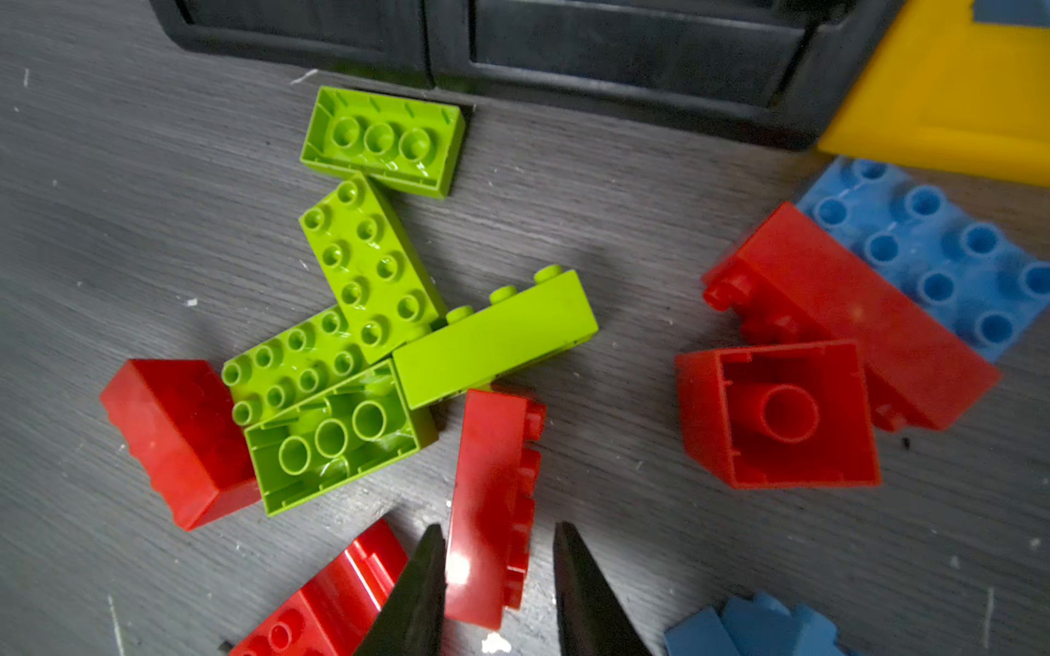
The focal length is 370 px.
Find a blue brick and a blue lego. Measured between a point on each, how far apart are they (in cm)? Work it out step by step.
Blue brick: at (698, 627), depth: about 11.8 cm
Blue lego: at (767, 632), depth: about 10.2 cm
Difference across the image: about 1.5 cm
Depth difference = 11.8 - 10.2 = 1.6 cm
Straight-line distance = sqrt(difference across the image^2 + depth difference^2) = sqrt(1.5^2 + 1.6^2) = 2.2 cm
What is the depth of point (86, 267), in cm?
18.9
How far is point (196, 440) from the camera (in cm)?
13.6
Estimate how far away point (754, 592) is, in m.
0.121
